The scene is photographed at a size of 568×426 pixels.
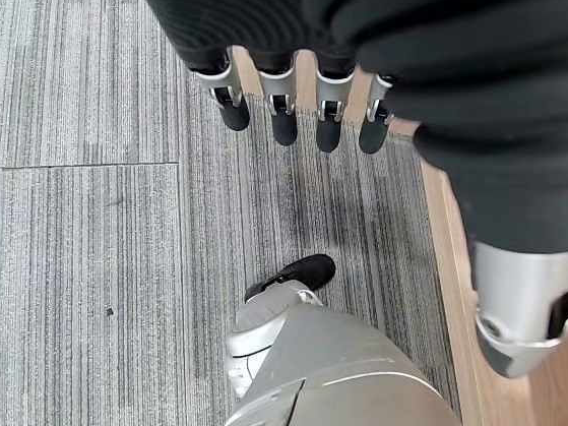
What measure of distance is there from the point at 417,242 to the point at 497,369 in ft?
1.985

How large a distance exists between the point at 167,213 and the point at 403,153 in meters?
0.502

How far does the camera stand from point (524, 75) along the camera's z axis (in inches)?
1.69

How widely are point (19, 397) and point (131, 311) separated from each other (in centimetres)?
21.2

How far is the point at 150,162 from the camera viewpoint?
25.25 inches

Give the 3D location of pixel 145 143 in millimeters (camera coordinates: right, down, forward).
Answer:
(-267, -134, 648)

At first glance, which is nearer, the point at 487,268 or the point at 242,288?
the point at 487,268

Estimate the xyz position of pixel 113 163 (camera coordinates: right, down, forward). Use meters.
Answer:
(-0.323, -0.094, 0.636)

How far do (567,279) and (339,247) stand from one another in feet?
1.901

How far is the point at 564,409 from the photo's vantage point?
0.369 m

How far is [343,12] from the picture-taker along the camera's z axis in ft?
0.185

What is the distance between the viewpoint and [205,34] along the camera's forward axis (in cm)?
7.8

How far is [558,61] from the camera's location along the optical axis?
0.041 m

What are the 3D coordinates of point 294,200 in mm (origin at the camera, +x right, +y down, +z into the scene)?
(21, -25, 645)

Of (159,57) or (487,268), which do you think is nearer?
(487,268)

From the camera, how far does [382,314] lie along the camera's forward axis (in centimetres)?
61.2

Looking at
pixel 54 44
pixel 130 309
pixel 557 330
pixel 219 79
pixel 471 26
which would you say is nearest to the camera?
pixel 471 26

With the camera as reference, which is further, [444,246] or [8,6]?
[8,6]

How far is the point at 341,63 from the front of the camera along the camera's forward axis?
0.118 metres

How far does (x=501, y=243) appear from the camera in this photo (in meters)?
0.060

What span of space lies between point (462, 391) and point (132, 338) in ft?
2.022

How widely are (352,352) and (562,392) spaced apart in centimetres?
42.0

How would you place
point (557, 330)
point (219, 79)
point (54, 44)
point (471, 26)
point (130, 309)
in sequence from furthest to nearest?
point (54, 44) → point (130, 309) → point (219, 79) → point (557, 330) → point (471, 26)
